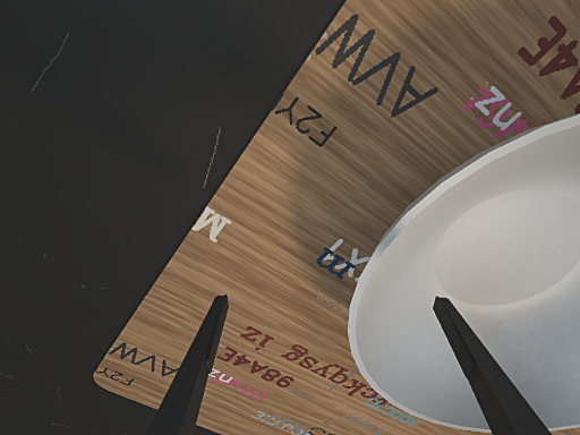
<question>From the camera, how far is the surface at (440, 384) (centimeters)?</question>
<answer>~17.2 centimeters</answer>
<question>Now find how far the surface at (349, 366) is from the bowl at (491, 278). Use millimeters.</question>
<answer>~106 millimeters</answer>
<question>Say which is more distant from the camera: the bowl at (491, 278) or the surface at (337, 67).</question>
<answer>the bowl at (491, 278)</answer>
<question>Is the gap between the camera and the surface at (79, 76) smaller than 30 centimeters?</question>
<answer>yes</answer>
